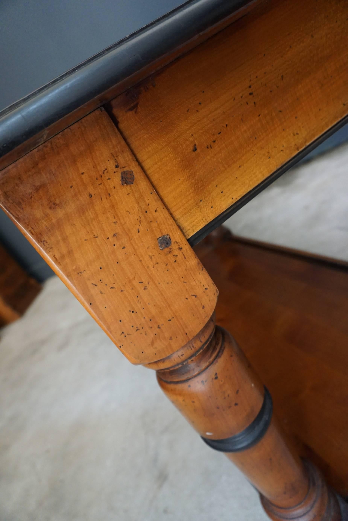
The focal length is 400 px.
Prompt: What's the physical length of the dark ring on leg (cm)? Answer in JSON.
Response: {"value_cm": 7.0}

